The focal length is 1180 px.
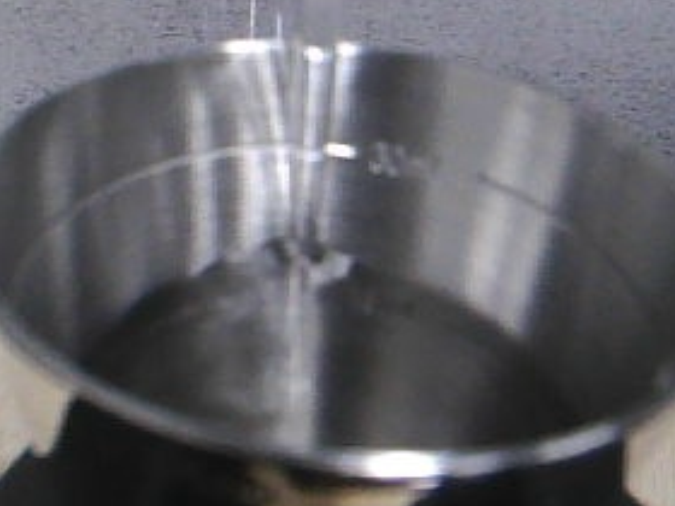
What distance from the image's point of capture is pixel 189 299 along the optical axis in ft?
0.314

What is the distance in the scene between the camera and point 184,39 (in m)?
0.441

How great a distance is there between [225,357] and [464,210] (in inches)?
0.88

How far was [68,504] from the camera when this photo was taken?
0.089 meters

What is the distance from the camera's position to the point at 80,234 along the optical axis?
88 mm

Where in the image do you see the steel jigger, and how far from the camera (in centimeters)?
(353, 263), 9.5 centimeters

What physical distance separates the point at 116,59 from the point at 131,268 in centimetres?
34.2

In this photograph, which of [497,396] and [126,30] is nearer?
[497,396]

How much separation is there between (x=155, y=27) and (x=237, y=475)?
1.329 ft

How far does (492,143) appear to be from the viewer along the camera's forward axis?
0.288 feet

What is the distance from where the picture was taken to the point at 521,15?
0.486 meters

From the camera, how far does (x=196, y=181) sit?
92 millimetres

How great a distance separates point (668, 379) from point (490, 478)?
0.042 feet

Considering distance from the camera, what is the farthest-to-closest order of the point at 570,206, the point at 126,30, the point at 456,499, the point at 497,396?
the point at 126,30
the point at 497,396
the point at 570,206
the point at 456,499

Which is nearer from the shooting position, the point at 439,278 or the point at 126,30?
the point at 439,278

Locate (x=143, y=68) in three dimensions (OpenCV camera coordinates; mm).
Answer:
(-14, -14, 86)

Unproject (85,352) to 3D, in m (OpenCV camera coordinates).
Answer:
(-0.019, 0.008, 0.093)

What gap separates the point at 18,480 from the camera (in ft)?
0.297
